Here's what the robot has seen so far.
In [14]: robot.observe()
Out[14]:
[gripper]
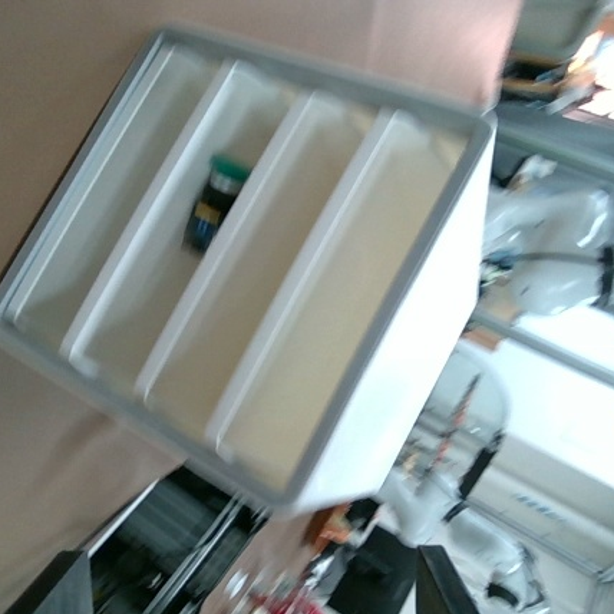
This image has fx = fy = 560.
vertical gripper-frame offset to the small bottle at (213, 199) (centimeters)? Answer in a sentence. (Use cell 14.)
The small bottle at (213, 199) is 15.7 cm up.
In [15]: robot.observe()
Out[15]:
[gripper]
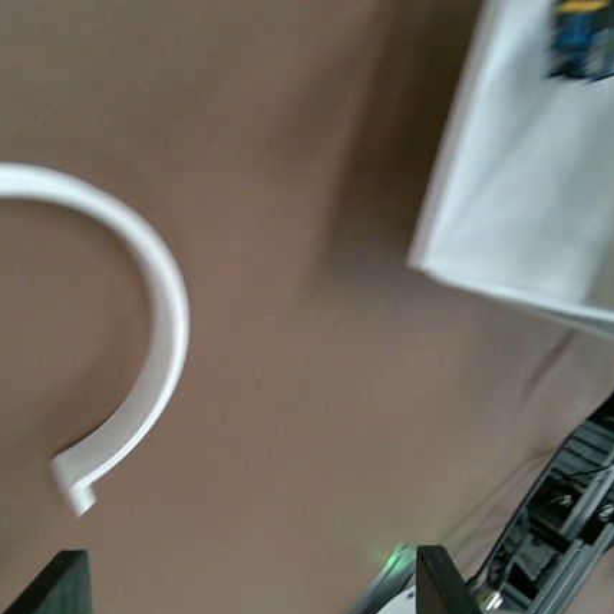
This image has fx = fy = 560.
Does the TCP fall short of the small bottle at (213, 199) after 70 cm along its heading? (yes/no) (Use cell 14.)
no
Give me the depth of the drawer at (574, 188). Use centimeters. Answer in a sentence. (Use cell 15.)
I'd estimate 37.8 cm.
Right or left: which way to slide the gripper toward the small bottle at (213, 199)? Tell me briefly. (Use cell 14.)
Should be left.
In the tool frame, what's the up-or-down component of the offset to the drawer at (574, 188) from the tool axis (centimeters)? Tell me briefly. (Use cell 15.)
Around 15.4 cm up, I think.
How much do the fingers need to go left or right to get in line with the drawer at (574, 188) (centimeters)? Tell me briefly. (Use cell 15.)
20.4 cm right, approximately.
